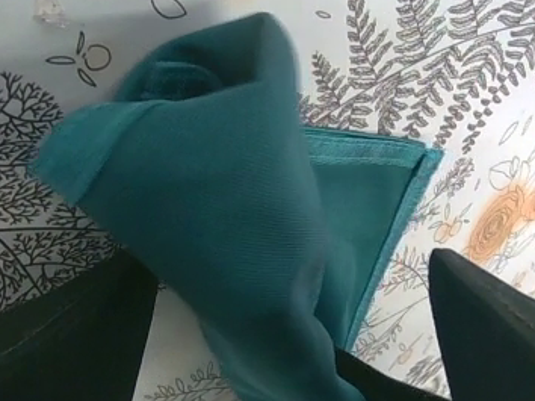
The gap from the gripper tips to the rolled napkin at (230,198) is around 4.5cm.
